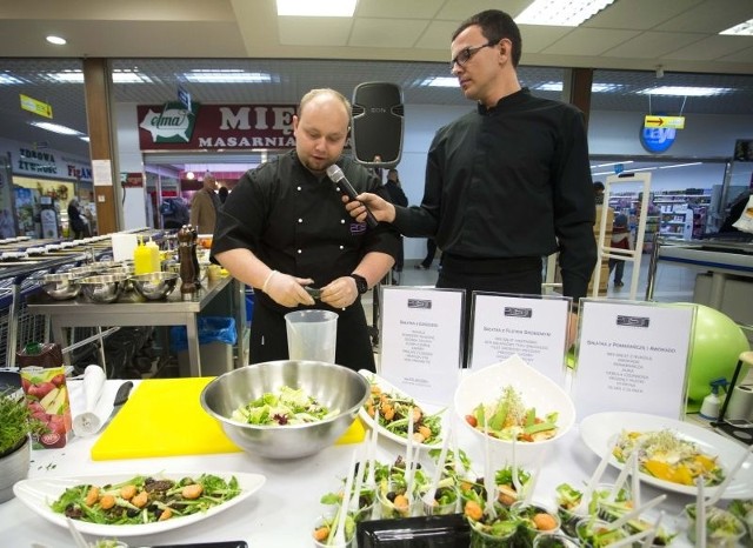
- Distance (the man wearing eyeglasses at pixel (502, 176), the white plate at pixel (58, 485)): 1.29 m
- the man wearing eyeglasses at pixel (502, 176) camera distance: 1.55 m
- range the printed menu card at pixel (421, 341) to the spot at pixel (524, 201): 0.59 m
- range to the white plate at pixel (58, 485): 0.88 m
